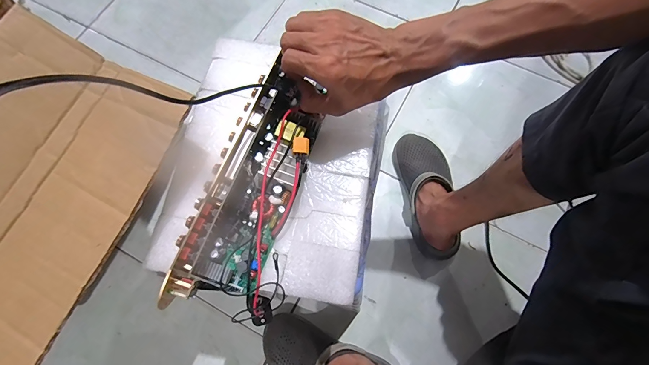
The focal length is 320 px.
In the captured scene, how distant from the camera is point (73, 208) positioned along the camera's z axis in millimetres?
284

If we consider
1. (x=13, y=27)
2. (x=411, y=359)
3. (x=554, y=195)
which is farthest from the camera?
(x=411, y=359)

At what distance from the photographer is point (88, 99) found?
318 mm

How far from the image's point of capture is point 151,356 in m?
0.583

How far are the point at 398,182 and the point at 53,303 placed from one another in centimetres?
57.4

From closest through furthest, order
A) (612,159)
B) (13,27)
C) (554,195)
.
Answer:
1. (612,159)
2. (13,27)
3. (554,195)

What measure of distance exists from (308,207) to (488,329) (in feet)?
1.520

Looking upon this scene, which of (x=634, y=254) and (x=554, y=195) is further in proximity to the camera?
(x=554, y=195)

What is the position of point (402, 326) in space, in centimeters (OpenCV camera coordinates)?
(14.5, 26.9, 59.4)

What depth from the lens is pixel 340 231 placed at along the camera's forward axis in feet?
1.076

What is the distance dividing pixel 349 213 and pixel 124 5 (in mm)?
866

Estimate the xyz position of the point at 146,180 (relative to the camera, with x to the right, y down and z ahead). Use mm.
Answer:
(-157, -1, 283)

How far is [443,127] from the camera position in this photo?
0.718m

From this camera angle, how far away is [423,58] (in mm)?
283

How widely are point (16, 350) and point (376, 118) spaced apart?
0.385 metres

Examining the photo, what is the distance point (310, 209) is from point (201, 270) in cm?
12.1

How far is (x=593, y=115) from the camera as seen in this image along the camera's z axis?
10.50 inches

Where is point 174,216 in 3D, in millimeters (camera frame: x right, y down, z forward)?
(-158, 36, 335)

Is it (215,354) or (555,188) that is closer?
(555,188)

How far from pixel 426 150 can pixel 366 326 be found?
361mm

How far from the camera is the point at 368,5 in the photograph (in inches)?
32.75

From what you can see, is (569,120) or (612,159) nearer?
(612,159)

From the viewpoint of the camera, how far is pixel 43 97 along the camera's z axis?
306mm
